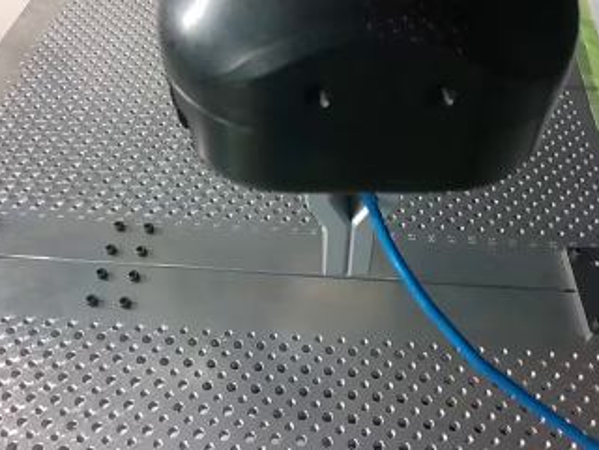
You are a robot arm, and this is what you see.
<question>I want to know how far point (165, 199) is from the camera. Roughly is fine. Reply in plain English.</question>
<answer>The range from the camera to point (165, 199) is 0.60 m.</answer>
<question>Which of point (77, 109) and point (573, 227) is at the greater distance from the camera? Reply in plain English.</question>
<answer>Of the two, point (77, 109) and point (573, 227), the farther is point (77, 109).</answer>
<question>Which one is more in the foreground, point (188, 263) or point (161, 72)? Reply in plain English.</question>
<answer>In this photo, of point (188, 263) and point (161, 72), the one closer to the camera is point (188, 263).</answer>
<question>What's the range from the camera to point (19, 92)? Roughly is fine. Reply in plain English.</question>
<answer>The z-distance from the camera to point (19, 92) is 0.72 m.</answer>
<question>is point (83, 351) closer than 1 m to the camera
(yes/no)</question>
<answer>yes</answer>
